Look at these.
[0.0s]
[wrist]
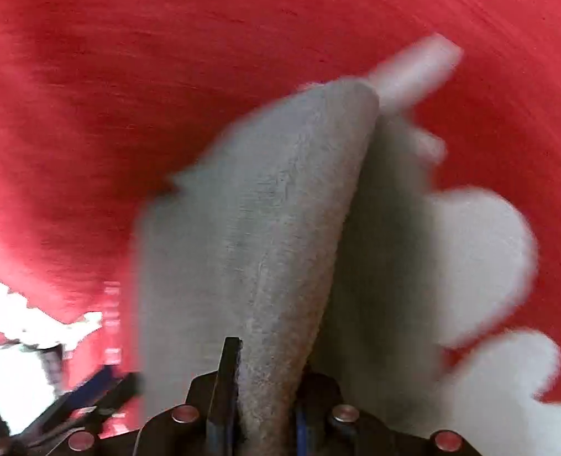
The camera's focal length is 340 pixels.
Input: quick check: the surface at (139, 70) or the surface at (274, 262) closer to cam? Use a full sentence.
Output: Between the surface at (139, 70) and the surface at (274, 262), the one more in the foreground is the surface at (274, 262).
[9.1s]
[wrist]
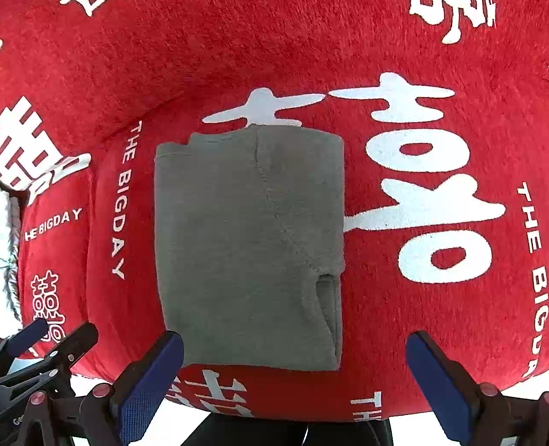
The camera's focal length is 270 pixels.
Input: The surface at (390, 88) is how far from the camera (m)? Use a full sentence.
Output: The distance between the lens and the surface at (390, 88) is 0.342 metres.
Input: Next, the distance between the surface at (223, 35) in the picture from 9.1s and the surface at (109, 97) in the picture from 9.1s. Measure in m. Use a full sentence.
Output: The vector from the surface at (223, 35) in the picture from 9.1s to the surface at (109, 97) in the picture from 9.1s has a length of 0.237 metres.
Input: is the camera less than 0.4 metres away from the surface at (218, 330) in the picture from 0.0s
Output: yep
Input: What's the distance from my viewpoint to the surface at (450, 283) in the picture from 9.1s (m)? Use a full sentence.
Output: The z-distance from the camera to the surface at (450, 283) in the picture from 9.1s is 0.261 metres.
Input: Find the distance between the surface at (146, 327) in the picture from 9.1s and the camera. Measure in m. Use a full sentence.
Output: The depth of the surface at (146, 327) in the picture from 9.1s is 0.386 metres.
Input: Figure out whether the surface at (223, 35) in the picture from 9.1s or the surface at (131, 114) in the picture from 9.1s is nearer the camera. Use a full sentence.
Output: Of the surface at (131, 114) in the picture from 9.1s and the surface at (223, 35) in the picture from 9.1s, the camera is closer to the surface at (223, 35) in the picture from 9.1s.
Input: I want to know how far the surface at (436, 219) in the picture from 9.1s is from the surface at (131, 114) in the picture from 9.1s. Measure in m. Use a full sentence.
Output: The 3D distance between the surface at (436, 219) in the picture from 9.1s and the surface at (131, 114) in the picture from 9.1s comes to 0.530 metres.
